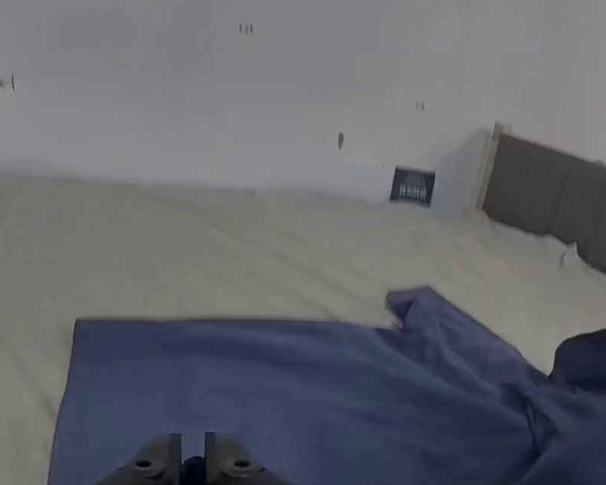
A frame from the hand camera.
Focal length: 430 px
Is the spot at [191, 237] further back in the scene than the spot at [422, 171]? No.
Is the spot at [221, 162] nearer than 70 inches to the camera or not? Yes.
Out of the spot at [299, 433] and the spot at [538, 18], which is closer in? The spot at [299, 433].
